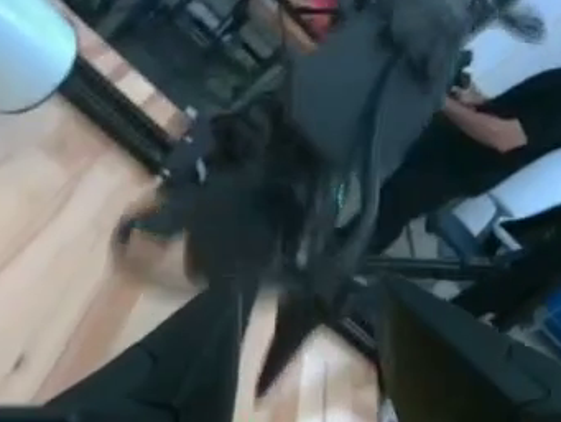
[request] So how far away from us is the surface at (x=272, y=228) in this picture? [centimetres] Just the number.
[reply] 26.8
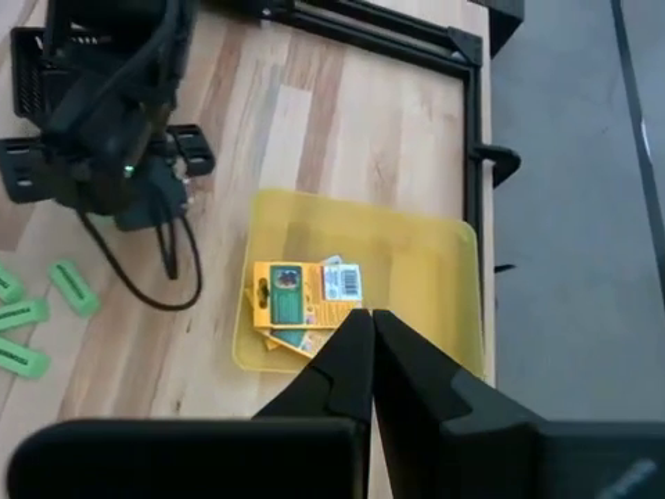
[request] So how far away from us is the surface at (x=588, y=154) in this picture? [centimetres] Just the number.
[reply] 201.8
